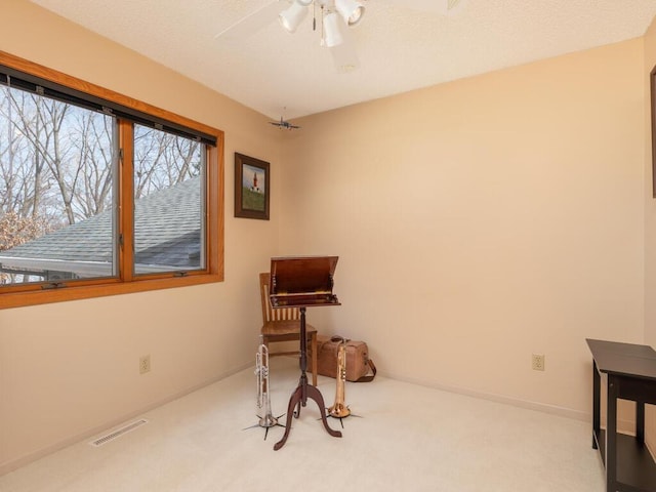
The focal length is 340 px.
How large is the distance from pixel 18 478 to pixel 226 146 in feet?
8.74

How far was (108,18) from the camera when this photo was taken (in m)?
2.09

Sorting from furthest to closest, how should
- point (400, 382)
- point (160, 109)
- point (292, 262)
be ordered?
point (400, 382)
point (160, 109)
point (292, 262)

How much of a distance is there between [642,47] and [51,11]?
370cm

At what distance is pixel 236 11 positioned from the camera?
2014 millimetres

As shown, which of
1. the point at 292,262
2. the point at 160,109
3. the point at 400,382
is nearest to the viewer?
the point at 292,262

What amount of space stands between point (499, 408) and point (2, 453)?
3.16 m

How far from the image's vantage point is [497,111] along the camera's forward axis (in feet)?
8.90

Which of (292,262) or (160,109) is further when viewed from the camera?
(160,109)

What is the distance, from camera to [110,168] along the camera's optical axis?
2430mm

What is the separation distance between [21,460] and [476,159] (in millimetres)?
3595

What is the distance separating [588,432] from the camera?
2.29 m

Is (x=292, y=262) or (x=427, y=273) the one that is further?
(x=427, y=273)

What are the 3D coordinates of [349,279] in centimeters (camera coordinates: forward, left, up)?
(342, -21, -33)

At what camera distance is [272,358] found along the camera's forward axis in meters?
3.78

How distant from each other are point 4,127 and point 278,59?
173 cm

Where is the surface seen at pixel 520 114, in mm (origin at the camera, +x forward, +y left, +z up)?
(2627, -1477, 1012)

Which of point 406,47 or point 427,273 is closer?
point 406,47

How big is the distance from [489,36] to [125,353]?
327 cm

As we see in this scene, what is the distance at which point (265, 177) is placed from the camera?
366 centimetres

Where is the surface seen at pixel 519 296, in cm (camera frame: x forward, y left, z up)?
(264, -147, -39)

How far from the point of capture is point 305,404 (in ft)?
7.85

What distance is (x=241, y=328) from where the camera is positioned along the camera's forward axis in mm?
3414
